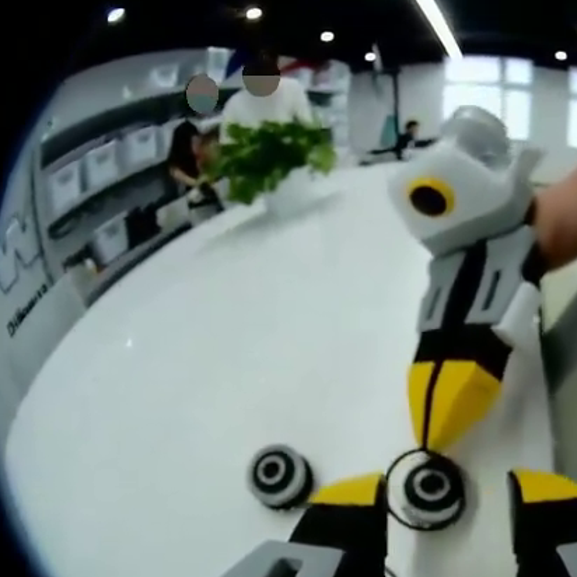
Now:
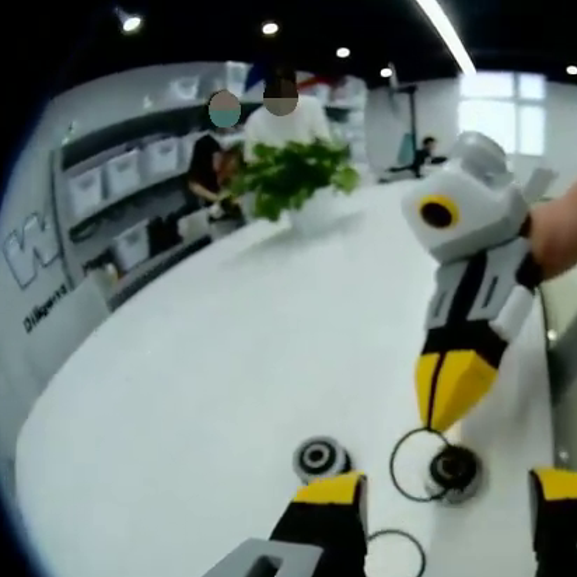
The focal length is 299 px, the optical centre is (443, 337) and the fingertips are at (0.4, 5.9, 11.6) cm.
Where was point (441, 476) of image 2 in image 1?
[420, 497]
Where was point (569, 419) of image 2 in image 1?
[562, 419]
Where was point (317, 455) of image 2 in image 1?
[273, 469]
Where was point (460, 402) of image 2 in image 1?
[459, 420]
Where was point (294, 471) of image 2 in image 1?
[248, 488]
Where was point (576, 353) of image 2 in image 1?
[571, 346]
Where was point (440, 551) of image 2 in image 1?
out of view
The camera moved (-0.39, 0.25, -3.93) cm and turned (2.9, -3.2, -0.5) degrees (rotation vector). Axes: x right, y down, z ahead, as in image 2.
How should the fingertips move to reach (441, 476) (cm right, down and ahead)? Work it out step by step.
Match in image 1: (420, 497)
Lens distortion: too large to triangulate
Depth ~ 17.9 cm
Right of the camera ~ -0.1 cm
Down from the camera ~ 9.0 cm
Offset = (right, down, depth) - fingertips = (-0.1, 9.0, 17.9) - (0.4, 5.9, 11.6) = (-0.5, 3.1, 6.3) cm
Between the fingers? no
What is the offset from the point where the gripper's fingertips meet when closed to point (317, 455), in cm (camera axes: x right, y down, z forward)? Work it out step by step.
Match in image 1: (273, 469)
Lens distortion: too large to triangulate
Depth ~ 19.0 cm
Right of the camera ~ -9.0 cm
Down from the camera ~ 8.5 cm
Offset = (right, down, depth) - fingertips = (-9.0, 8.5, 19.0) - (0.4, 5.9, 11.6) = (-9.4, 2.6, 7.4) cm
Between the fingers? no
